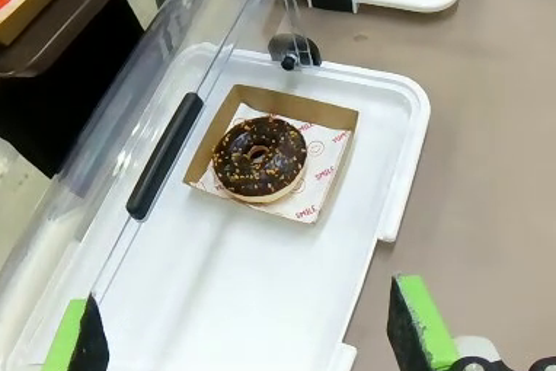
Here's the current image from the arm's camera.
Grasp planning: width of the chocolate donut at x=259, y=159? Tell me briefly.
A gripper closing on the chocolate donut at x=259, y=159 needs an opening of about 92 mm.
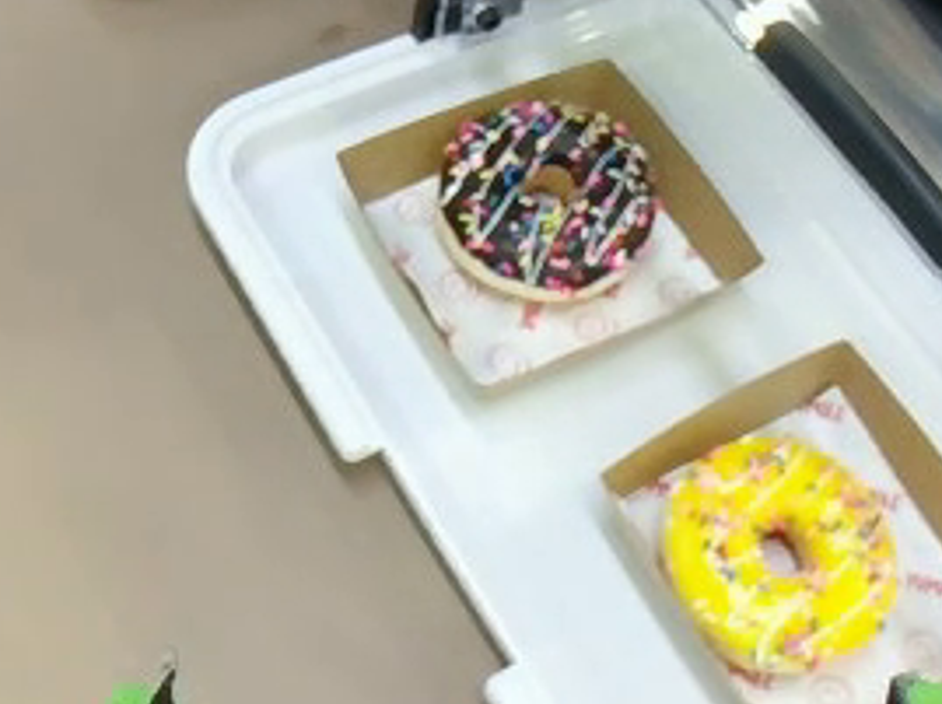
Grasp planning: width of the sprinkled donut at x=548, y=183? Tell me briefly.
A gripper closing on the sprinkled donut at x=548, y=183 needs an opening of about 91 mm.
